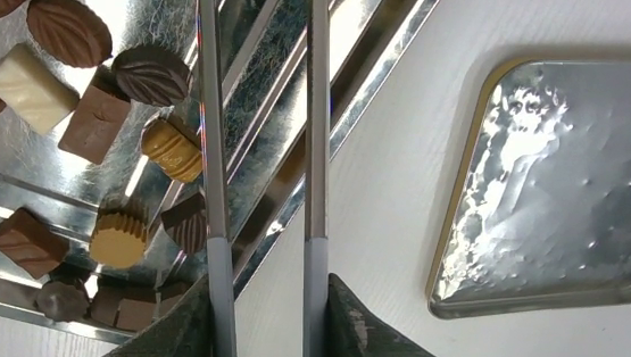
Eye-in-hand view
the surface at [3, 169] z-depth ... 23.2 centimeters.
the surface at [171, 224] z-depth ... 25.8 centimeters.
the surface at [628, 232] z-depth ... 35.2 centimeters.
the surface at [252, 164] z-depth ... 26.4 centimeters.
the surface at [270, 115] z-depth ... 25.2 centimeters.
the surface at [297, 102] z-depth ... 25.1 centimeters.
